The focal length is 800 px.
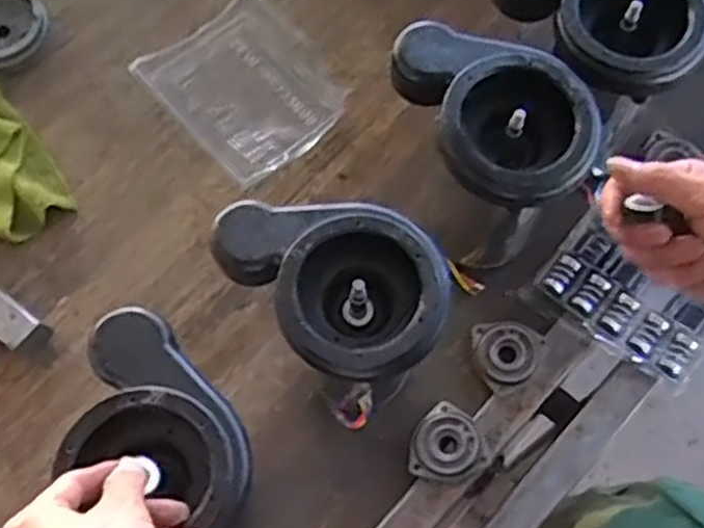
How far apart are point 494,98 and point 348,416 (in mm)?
291

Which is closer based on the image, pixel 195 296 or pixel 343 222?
pixel 343 222

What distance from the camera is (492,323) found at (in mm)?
722

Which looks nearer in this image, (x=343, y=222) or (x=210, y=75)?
(x=343, y=222)

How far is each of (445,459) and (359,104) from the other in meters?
0.351

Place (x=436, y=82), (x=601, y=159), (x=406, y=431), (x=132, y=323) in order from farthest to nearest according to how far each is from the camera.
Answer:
(x=601, y=159)
(x=406, y=431)
(x=436, y=82)
(x=132, y=323)

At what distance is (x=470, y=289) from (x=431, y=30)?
240 millimetres

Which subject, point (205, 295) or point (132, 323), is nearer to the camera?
point (132, 323)

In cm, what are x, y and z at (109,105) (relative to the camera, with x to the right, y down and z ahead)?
(-24.3, -15.7, 82.7)

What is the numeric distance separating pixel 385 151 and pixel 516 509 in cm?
37.0

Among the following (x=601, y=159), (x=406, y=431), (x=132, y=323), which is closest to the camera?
(x=132, y=323)

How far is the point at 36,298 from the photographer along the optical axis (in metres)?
0.748

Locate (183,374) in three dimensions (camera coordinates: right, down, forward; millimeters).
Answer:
(-111, 74, 528)

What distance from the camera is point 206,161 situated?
0.792 meters

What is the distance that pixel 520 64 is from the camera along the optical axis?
1.974 feet

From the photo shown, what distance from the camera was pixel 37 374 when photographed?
2.316 ft

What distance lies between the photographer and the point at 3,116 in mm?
802

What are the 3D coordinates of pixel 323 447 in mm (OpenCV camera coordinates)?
(-25, 162, 693)

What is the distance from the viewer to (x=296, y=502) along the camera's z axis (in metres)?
0.671

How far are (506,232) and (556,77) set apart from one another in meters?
0.197

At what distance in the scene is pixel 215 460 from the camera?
0.508m

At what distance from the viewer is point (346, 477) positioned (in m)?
0.685

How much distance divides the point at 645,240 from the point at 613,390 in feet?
0.866
